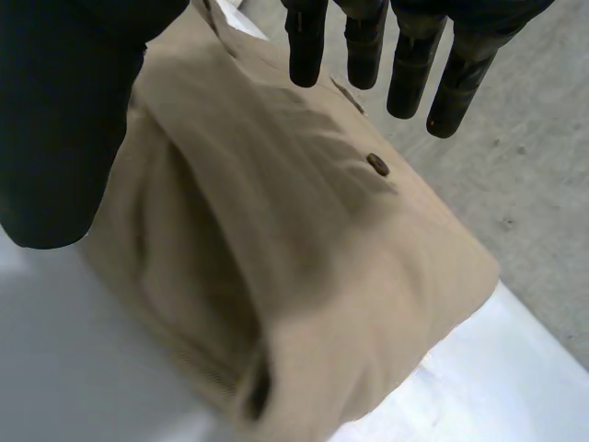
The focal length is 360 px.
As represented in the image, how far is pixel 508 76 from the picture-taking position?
0.60m

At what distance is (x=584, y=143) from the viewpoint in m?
0.55

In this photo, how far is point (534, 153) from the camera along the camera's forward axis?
58.2cm

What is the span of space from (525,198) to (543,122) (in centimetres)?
12.3

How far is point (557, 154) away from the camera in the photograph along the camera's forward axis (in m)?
0.57

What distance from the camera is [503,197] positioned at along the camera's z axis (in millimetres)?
606

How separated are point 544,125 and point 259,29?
63.8cm

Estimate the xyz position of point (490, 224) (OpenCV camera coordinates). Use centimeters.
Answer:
(34.1, 1.1, 61.6)

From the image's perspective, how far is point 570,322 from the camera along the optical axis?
22.03 inches

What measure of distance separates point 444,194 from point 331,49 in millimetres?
391

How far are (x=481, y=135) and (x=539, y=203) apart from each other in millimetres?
145

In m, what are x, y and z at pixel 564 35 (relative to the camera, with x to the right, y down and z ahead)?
(0.425, -0.284, 0.559)

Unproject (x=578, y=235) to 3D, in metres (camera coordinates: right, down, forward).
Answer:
(0.442, 0.027, 0.553)

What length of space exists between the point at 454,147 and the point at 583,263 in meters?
0.27

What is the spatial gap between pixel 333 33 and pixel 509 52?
1.130 feet

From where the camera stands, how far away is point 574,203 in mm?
554

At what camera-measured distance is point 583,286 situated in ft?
1.80

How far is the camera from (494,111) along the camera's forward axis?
0.61 m
